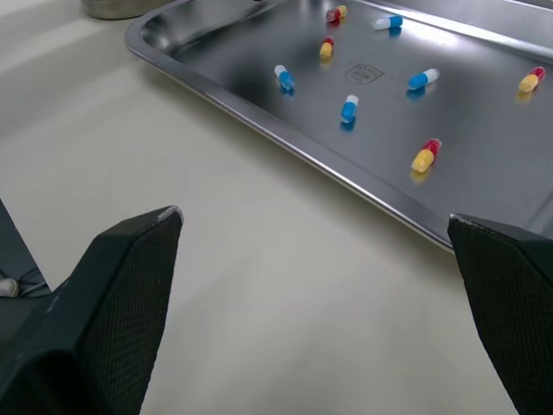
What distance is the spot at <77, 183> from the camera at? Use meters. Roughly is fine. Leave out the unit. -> 0.21
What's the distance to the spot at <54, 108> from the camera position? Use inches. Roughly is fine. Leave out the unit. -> 10
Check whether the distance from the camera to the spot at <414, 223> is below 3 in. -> no
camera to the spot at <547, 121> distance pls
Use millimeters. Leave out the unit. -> 205
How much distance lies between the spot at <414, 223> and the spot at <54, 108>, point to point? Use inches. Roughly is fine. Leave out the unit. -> 10
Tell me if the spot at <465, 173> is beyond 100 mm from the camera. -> yes
